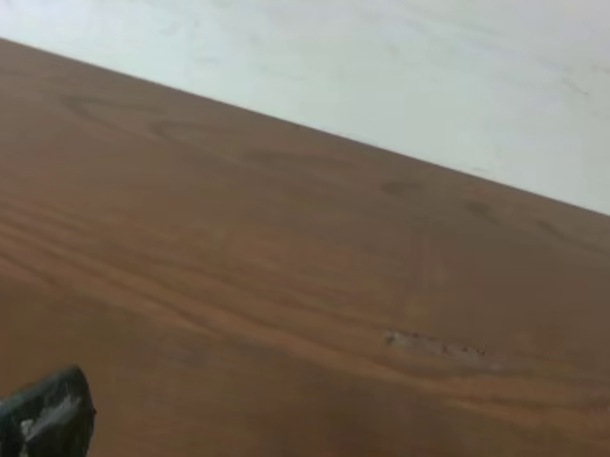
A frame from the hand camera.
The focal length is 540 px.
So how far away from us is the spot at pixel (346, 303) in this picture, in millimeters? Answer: 375 mm
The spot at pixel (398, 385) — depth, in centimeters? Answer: 32.1 cm
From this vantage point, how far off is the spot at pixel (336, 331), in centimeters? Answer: 35.1 cm
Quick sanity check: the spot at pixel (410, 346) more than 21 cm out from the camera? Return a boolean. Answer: true
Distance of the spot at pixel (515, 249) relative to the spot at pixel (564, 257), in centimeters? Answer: 5.3 cm
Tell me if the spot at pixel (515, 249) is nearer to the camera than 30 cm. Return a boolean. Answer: false
